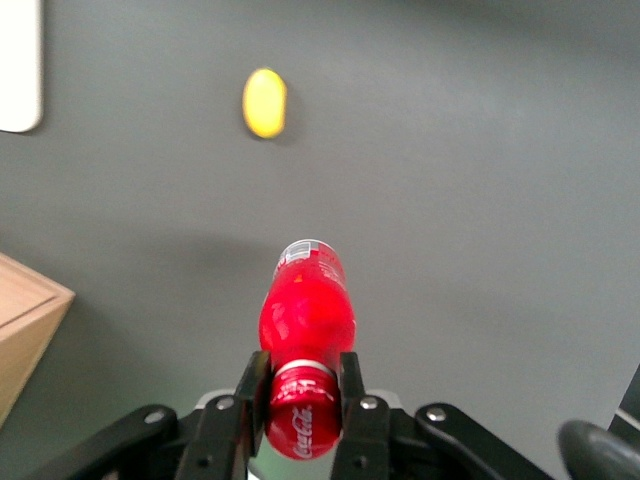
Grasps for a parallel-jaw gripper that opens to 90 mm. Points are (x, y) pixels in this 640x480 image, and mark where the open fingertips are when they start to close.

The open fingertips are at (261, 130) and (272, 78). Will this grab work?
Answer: No

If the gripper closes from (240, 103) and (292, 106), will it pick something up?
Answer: Yes

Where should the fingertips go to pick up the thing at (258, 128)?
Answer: [[239, 104], [293, 106]]

